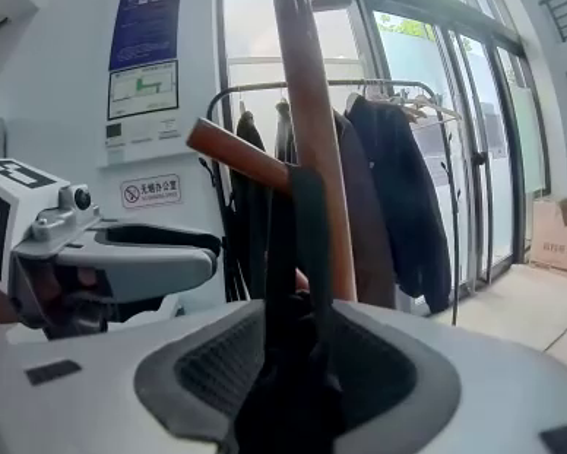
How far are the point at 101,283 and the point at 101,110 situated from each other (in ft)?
3.117

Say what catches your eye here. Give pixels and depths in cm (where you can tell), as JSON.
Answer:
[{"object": "short peg", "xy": [243, 156], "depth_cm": 12.6}, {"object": "bag", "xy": [278, 440]}]

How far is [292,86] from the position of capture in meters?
0.148

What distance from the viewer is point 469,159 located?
1326 millimetres

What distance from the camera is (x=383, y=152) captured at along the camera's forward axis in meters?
0.621

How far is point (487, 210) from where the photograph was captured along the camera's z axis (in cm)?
142.2

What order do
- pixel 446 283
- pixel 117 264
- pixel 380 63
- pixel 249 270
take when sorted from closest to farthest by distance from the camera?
pixel 117 264
pixel 446 283
pixel 249 270
pixel 380 63

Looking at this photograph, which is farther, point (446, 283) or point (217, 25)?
point (217, 25)

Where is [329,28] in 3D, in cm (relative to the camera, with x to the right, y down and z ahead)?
(28.7, -129.0, 107.8)

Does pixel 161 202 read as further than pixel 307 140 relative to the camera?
Yes

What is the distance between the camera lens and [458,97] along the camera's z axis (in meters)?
1.240

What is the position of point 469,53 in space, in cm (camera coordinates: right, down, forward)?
(169.8, -153.8, 122.8)

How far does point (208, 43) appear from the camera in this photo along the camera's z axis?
0.683m

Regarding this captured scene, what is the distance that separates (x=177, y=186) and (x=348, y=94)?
785 millimetres

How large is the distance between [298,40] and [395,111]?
603mm

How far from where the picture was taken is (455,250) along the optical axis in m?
0.971

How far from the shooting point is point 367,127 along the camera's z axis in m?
0.661

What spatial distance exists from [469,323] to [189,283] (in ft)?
6.531
